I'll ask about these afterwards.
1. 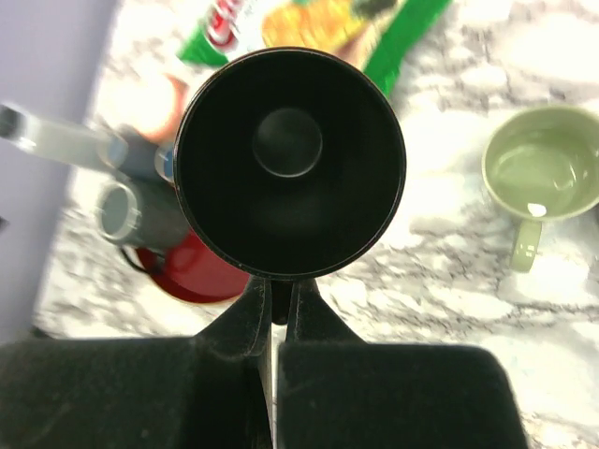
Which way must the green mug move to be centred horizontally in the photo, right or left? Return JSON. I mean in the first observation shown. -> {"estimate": "left"}
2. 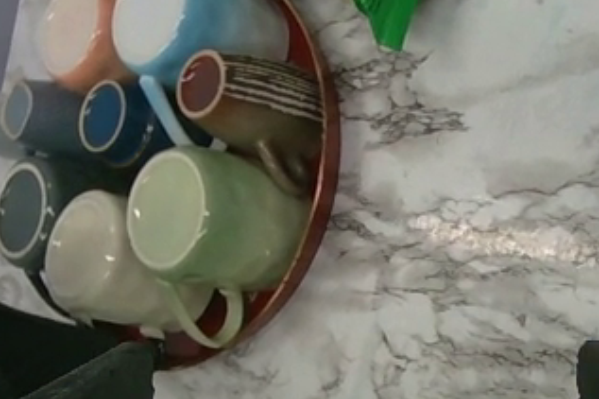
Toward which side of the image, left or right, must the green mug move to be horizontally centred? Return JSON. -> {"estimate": "right"}
